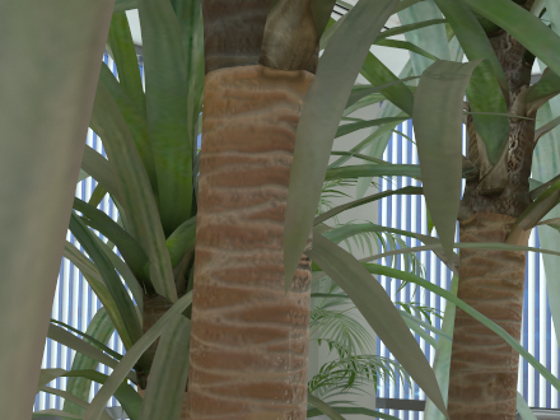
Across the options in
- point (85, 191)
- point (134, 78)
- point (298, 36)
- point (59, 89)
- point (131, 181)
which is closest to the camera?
point (59, 89)

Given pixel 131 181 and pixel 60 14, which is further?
pixel 131 181

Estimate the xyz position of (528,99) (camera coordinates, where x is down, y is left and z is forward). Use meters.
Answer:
(-0.06, -0.14, 0.61)

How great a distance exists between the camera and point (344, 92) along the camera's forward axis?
44 centimetres

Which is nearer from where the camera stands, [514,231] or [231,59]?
[231,59]

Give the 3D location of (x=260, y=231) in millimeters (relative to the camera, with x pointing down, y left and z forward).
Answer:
(8, 8, 434)

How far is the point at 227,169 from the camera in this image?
44cm

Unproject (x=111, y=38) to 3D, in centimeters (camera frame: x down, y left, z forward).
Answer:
(-9, 9, 61)

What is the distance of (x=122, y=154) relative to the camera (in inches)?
22.0

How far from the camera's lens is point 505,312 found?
24.1 inches

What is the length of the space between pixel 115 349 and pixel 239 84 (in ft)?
22.1

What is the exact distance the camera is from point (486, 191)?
2.04 ft

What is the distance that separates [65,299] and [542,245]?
5.98 meters

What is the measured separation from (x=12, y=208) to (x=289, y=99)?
0.25 meters

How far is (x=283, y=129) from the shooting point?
0.44 metres

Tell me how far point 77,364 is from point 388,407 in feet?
24.7

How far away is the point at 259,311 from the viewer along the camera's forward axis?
0.43 m

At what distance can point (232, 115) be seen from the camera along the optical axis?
440mm

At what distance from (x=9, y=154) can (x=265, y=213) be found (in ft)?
0.77

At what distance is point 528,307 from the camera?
7.73 metres

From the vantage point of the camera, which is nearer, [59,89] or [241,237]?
[59,89]

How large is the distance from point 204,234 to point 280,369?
61 mm

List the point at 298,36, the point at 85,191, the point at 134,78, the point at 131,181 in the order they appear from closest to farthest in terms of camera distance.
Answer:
the point at 298,36 < the point at 131,181 < the point at 134,78 < the point at 85,191
